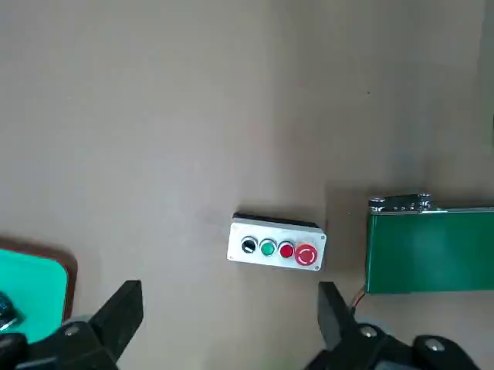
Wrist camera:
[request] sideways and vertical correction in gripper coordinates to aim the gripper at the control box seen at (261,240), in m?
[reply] right by 0.025 and down by 0.087
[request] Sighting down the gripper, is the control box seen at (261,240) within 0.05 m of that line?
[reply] nope
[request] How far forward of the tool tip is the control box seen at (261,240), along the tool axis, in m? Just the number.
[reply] 0.364
